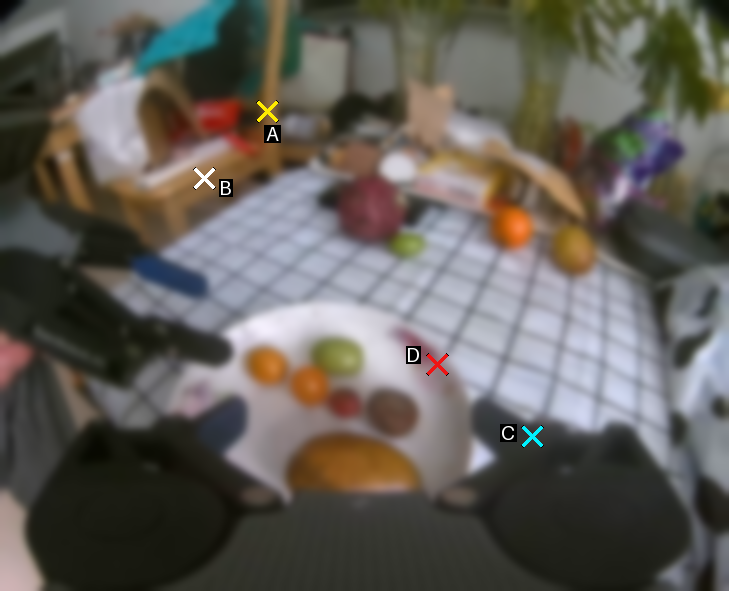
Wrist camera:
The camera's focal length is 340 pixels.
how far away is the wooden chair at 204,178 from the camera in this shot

726 mm

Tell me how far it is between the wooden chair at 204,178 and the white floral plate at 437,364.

756 mm

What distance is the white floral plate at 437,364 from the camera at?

234 mm

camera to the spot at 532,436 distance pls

77 mm

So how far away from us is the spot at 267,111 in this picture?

801 mm

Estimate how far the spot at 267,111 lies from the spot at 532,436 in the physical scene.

990 mm

